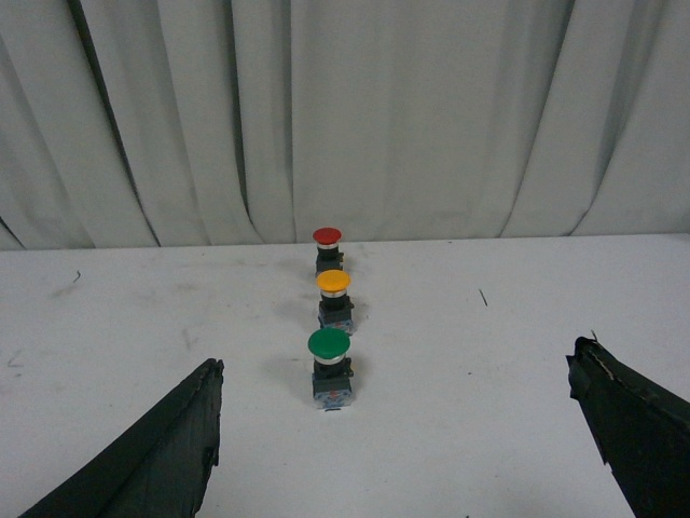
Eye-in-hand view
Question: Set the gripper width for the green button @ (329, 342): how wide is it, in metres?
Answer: About 0.039 m across.

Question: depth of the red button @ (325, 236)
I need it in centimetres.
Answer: It's roughly 56.2 cm from the lens.

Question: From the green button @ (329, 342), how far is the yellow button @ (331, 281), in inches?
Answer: They're about 3.2 in apart.

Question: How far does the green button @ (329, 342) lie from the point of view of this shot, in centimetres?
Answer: 40.6 cm.

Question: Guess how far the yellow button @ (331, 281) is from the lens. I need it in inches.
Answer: The yellow button @ (331, 281) sits about 18.3 in away.

